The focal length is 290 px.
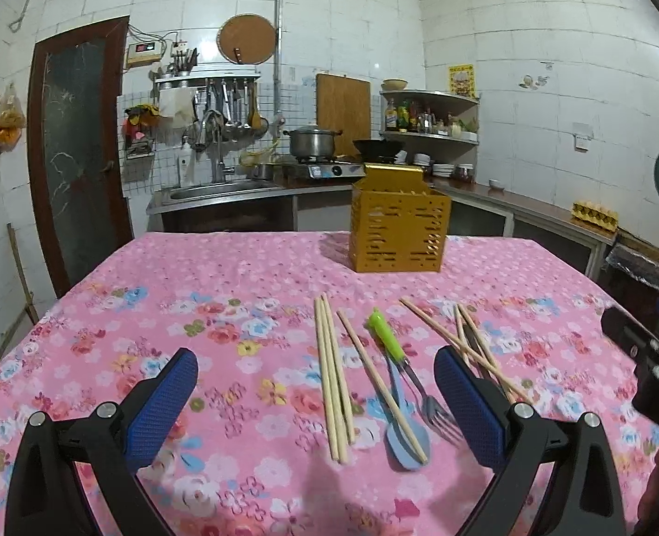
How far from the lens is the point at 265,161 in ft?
5.17

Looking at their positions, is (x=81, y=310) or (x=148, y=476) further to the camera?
(x=81, y=310)

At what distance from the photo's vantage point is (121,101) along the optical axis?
105.8 cm

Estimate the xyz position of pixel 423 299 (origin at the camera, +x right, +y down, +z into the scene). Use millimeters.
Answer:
(130, 43, 379)

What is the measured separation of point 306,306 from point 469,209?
1.41 meters

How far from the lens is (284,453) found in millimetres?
175

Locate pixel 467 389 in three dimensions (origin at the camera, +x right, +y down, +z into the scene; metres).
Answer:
(0.046, 0.039, 0.080)

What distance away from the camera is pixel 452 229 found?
1604mm

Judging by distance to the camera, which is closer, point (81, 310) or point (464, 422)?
point (464, 422)

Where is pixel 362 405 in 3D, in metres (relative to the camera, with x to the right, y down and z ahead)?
(0.029, 0.115, 0.222)

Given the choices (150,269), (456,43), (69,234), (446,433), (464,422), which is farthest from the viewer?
(456,43)

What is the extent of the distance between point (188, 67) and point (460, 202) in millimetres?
1690

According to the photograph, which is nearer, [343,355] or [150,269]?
[343,355]

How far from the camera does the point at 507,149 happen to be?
1.59m

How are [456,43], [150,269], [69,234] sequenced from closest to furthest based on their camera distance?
[150,269]
[69,234]
[456,43]

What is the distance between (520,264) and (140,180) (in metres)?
1.72

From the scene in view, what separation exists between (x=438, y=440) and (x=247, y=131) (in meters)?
1.64

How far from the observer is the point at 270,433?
0.624 feet

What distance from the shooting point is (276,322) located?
0.33 m

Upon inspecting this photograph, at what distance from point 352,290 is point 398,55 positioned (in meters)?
2.28

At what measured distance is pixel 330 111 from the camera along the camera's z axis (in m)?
1.69

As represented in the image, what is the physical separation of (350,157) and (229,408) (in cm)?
185.0

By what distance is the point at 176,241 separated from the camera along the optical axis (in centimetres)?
55.3
